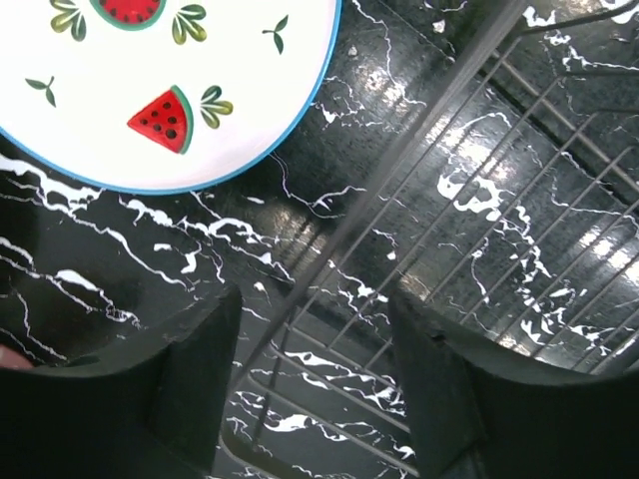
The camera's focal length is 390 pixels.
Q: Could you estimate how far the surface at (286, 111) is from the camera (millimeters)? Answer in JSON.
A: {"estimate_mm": 212}
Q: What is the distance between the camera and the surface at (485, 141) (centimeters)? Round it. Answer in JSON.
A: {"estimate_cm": 23}
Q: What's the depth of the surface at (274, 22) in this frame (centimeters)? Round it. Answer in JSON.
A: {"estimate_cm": 20}
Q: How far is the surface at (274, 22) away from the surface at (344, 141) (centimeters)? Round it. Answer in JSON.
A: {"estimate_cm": 7}
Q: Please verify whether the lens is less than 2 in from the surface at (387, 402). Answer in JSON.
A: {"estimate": false}
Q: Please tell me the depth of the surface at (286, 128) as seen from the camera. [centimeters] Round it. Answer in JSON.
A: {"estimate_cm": 21}
